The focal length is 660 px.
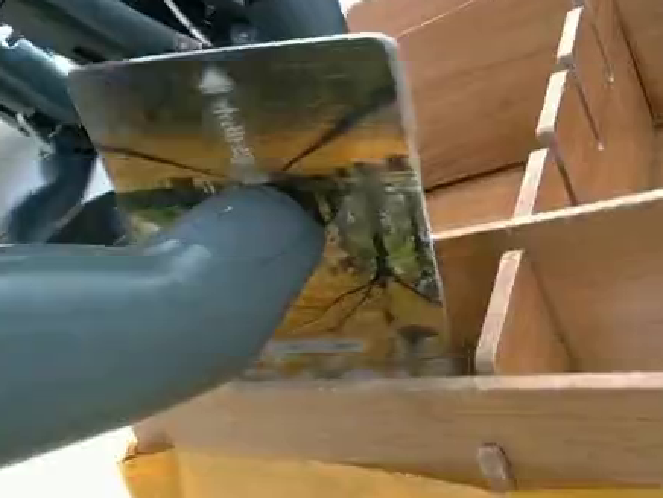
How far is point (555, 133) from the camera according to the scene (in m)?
0.122

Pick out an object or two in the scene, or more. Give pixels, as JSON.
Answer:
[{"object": "card", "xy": [321, 168]}]

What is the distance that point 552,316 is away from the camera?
11.0cm

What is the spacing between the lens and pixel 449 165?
203 millimetres

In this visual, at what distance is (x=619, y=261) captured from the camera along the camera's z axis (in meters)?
0.101
